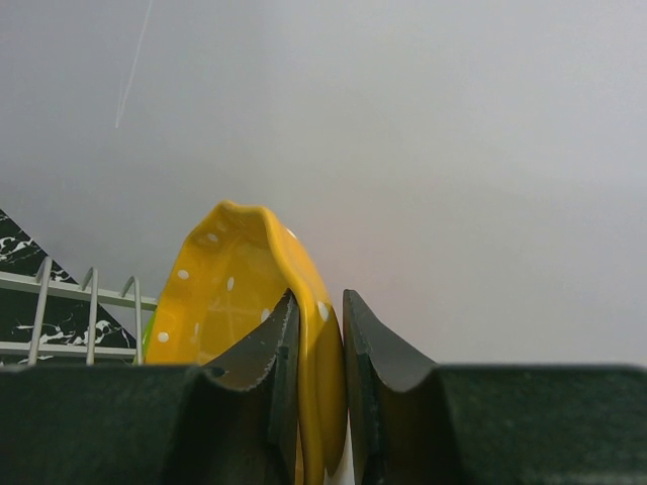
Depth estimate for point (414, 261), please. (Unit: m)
0.366
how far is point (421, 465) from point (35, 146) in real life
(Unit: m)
0.596
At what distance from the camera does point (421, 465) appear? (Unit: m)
0.035
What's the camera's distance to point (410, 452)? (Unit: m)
0.038
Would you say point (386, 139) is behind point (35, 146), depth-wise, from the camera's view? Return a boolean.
False
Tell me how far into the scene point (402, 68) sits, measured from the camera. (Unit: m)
0.321
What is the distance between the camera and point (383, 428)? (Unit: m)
0.052
